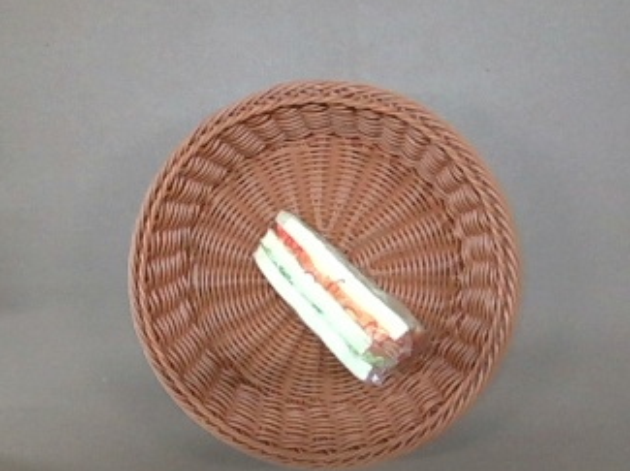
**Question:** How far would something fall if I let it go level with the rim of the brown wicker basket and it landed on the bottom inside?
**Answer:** 5 cm

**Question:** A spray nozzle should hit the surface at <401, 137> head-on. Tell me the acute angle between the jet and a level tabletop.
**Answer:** 28°

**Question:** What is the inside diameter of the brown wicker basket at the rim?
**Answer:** 28 cm

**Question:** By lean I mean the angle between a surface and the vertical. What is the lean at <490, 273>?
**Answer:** 31°

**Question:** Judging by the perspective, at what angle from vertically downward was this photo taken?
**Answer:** 4°

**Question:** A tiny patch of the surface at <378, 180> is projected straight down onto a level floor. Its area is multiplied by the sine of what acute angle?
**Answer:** 90°

